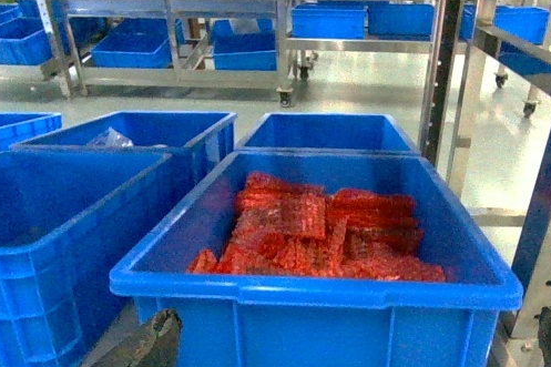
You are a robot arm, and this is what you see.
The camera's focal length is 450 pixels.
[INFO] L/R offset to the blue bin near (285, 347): Left by 0.040 m.
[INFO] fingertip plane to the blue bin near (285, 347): 0.206 m.
